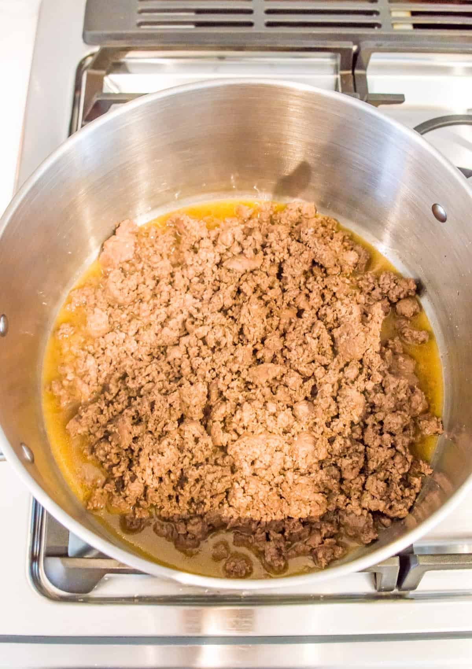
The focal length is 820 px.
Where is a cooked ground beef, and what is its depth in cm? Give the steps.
Position in the image: (247, 384)
Edges: (100, 261), (408, 507)
Apparent size = √((408 − 100)² + (507 − 261)²) = 394 px
Actual size ≈ 24.0 cm
Depth = focal length × actual size ÷ apparent size = 820 × 24.0 ÷ 394 = 49.9 cm
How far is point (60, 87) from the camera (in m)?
0.552
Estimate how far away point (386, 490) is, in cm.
47.2
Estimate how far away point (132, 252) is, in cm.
55.0
